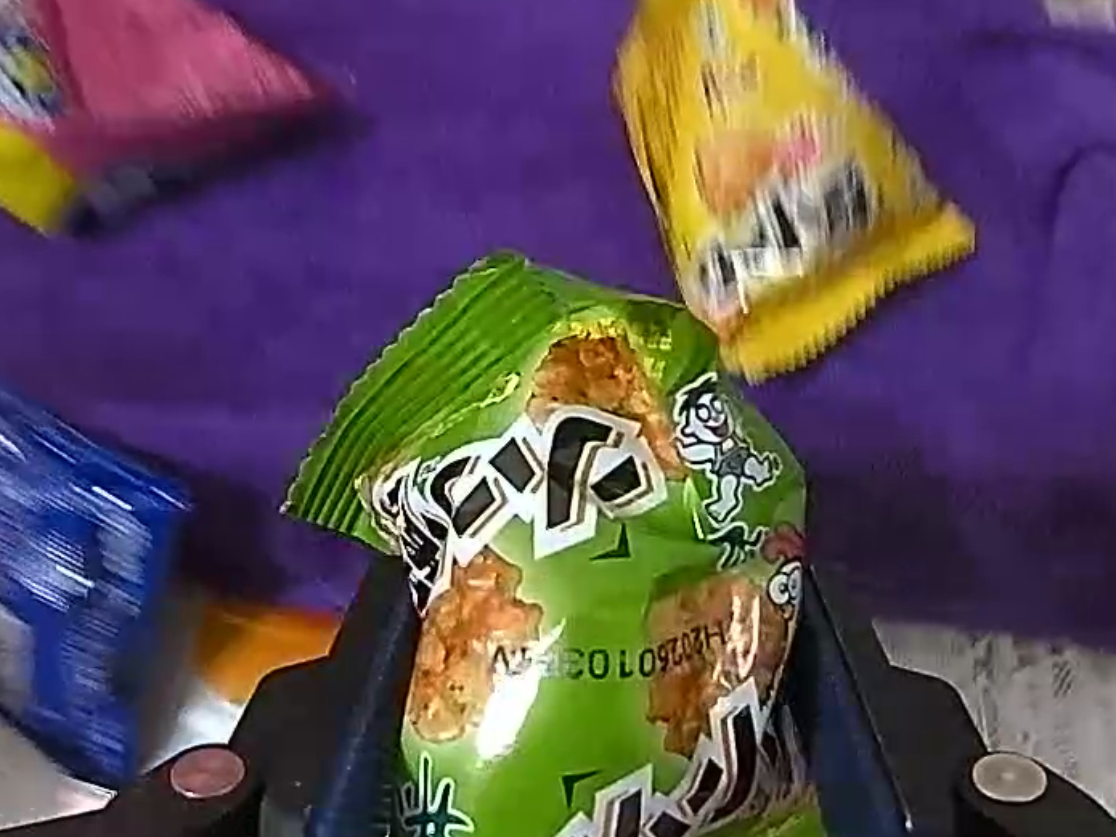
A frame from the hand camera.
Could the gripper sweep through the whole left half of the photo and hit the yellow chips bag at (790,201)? No
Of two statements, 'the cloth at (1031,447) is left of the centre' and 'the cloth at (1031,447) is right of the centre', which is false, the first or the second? The first
